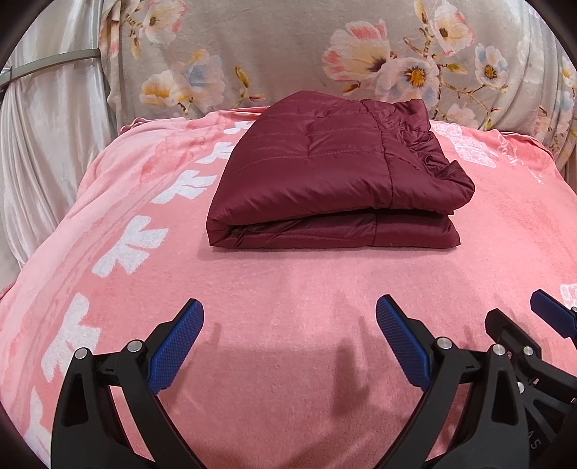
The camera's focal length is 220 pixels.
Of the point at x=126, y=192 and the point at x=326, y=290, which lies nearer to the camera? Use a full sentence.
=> Comparing the point at x=126, y=192 with the point at x=326, y=290, the nearer to the camera is the point at x=326, y=290.
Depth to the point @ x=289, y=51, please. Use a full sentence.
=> In camera coordinates, the point @ x=289, y=51 has a depth of 40.4 centimetres.
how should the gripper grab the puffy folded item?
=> pinch a thick fold, lift slowly
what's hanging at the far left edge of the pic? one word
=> curtain
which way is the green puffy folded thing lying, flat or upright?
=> It's lying flat, but it's maroon, not green.
